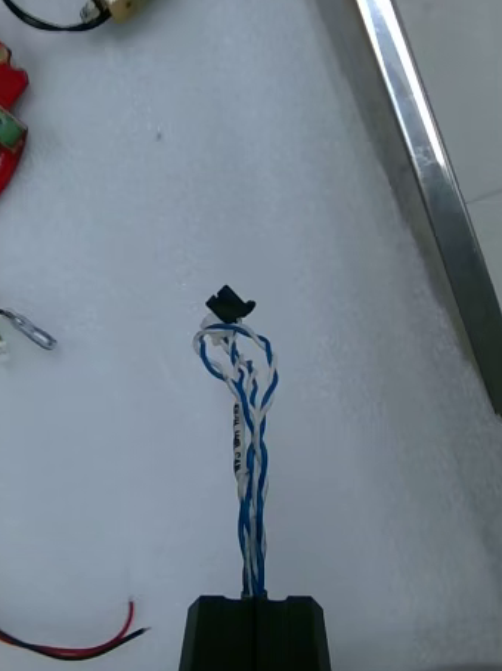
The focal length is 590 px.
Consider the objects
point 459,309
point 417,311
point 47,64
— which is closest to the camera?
point 459,309

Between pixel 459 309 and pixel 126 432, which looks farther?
pixel 126 432

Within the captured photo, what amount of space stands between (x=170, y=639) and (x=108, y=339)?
11.3 cm

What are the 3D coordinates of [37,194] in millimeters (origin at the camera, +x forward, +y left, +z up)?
(225, 83, 55)

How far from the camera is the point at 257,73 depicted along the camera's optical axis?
21.4cm

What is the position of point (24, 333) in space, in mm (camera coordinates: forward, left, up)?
(225, 87, 1)

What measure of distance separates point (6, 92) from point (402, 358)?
0.179m

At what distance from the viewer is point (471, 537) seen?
0.202m

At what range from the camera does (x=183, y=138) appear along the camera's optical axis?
0.218 metres

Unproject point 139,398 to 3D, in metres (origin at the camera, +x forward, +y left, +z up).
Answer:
(0.218, 0.041, -0.023)

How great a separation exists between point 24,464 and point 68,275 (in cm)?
7.4

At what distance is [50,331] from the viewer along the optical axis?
0.224 metres

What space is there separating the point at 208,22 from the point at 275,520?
0.186 m

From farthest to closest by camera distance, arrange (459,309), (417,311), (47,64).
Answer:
(47,64)
(417,311)
(459,309)

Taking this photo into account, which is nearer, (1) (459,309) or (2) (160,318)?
(1) (459,309)

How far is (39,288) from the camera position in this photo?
0.225 meters

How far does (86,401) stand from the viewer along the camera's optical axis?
0.221 meters

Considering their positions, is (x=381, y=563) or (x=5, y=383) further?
(x=5, y=383)

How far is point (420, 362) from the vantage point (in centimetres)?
20.4

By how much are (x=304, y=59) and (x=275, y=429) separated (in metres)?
0.135

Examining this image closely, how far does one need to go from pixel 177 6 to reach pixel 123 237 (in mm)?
89

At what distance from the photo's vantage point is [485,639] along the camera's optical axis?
19.5cm

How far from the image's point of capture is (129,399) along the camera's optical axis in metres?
0.219
